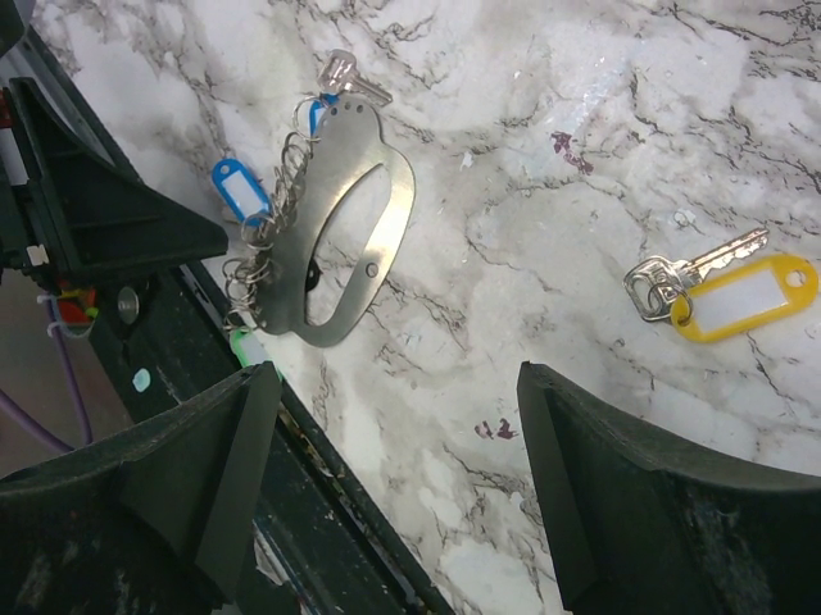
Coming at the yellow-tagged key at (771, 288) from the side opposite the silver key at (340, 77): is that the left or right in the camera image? right
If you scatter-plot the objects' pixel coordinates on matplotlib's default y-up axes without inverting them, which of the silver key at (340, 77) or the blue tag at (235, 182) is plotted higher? the blue tag
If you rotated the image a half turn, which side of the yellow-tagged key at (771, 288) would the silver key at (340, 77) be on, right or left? right
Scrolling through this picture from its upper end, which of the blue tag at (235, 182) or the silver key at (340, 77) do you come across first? the silver key
